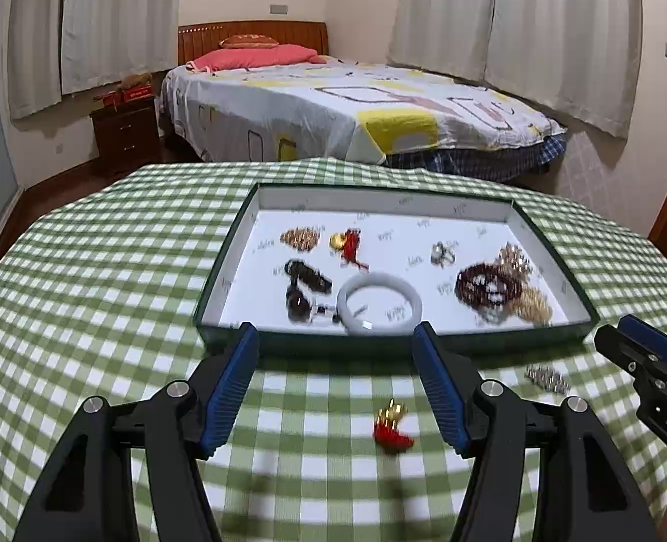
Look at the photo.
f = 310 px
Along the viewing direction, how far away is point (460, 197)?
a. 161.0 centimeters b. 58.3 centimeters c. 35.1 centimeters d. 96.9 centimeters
c. 35.1 centimeters
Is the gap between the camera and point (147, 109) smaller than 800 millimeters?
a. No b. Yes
a. No
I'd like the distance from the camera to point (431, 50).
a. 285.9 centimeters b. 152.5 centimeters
b. 152.5 centimeters
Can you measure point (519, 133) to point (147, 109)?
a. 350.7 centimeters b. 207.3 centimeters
b. 207.3 centimeters
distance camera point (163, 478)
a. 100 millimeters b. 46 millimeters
b. 46 millimeters
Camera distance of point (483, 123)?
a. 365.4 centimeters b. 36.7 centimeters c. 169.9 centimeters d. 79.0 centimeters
d. 79.0 centimeters
